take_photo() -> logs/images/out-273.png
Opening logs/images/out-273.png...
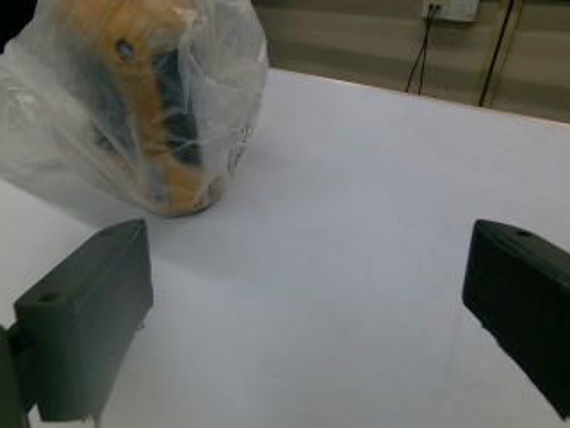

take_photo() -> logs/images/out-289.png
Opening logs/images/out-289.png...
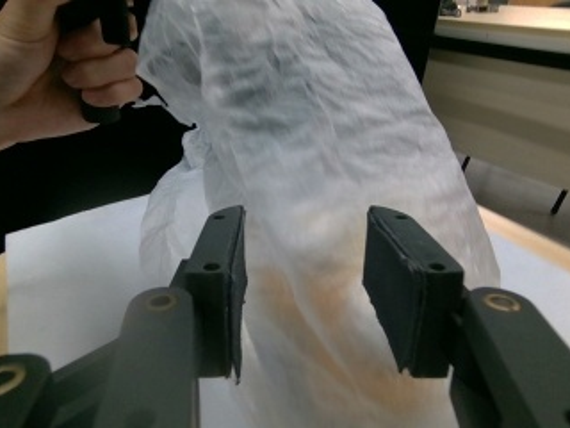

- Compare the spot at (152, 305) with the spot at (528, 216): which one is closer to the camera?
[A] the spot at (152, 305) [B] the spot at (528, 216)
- A
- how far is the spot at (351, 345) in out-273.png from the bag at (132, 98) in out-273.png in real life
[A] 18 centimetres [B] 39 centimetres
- A
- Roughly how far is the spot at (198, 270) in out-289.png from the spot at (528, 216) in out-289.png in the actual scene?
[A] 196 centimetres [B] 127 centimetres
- A
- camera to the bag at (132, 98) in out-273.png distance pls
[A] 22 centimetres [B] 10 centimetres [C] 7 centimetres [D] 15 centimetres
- A
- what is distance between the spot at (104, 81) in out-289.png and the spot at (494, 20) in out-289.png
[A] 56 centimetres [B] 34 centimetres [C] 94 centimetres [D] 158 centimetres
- D
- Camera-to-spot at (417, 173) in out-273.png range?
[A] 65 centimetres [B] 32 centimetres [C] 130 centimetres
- B
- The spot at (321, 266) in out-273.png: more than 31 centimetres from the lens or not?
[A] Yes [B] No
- B
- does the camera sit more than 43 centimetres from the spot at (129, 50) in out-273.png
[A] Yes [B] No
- B
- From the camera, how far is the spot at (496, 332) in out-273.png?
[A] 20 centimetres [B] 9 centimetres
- B
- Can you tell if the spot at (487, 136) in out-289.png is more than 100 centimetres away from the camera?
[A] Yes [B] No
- A
